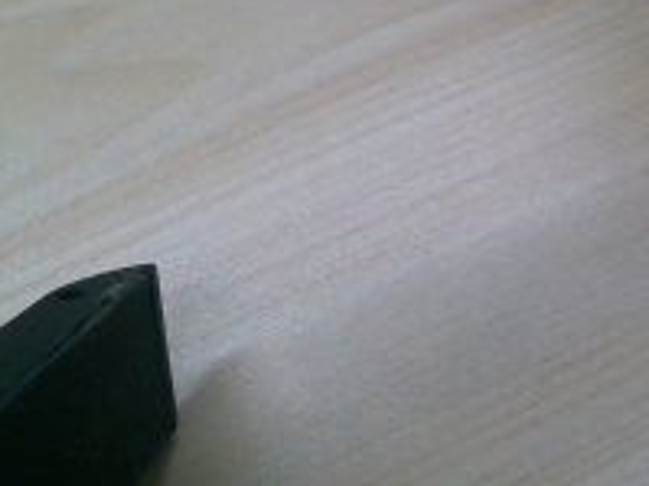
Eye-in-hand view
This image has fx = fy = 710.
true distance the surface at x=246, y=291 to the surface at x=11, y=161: 48 mm
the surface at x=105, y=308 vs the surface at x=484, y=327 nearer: the surface at x=105, y=308
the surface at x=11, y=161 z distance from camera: 127 mm
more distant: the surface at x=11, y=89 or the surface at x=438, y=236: the surface at x=11, y=89
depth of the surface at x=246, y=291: 108 mm
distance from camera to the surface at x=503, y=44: 122 mm
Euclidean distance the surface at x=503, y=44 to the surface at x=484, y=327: 54 mm
